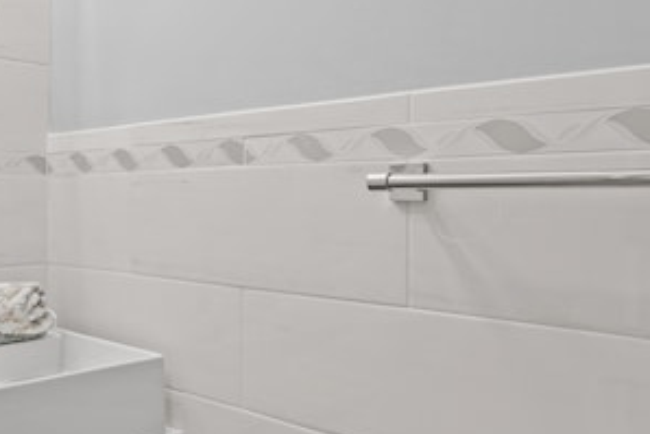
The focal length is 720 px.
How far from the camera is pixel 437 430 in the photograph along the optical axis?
980 millimetres

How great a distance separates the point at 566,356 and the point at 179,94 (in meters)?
0.77

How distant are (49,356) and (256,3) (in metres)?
0.80

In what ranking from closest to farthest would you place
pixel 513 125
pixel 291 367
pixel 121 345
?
pixel 513 125
pixel 291 367
pixel 121 345

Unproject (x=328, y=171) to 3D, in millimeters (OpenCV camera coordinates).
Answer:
(-1, -68, 1085)

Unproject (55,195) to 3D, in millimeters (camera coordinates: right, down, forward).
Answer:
(-601, -50, 1531)

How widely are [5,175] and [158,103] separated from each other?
1.36 feet

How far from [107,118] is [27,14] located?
13.3 inches

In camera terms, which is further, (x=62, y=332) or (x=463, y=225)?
(x=62, y=332)

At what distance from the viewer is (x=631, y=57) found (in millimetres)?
861

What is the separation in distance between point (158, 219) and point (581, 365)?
756mm

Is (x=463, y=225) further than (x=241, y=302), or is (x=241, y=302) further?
(x=241, y=302)

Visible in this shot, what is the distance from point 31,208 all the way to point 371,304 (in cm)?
87

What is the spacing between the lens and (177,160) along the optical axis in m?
1.28

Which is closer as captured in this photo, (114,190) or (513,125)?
(513,125)

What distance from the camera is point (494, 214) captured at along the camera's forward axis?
0.93 m

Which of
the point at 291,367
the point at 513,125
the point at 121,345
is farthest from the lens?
the point at 121,345

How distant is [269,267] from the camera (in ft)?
3.77

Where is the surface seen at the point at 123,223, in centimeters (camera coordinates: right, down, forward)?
(-40, 1, 138)

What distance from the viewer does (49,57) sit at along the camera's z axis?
1545 millimetres

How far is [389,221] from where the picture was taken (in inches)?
40.2

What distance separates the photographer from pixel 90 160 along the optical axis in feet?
4.75

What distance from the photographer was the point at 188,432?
1276 mm
